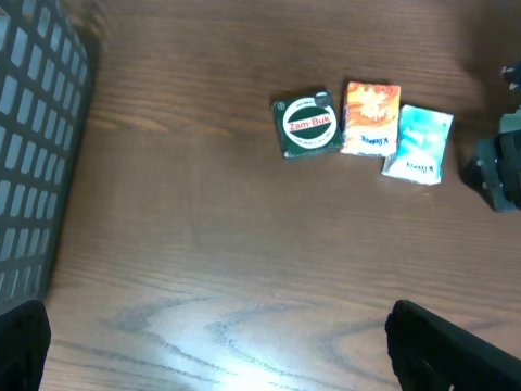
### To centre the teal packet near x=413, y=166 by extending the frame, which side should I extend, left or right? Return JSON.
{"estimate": "right"}

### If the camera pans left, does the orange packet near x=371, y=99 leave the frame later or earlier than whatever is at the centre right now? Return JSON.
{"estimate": "earlier"}

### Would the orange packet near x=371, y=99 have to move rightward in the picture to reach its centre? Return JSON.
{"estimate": "no"}

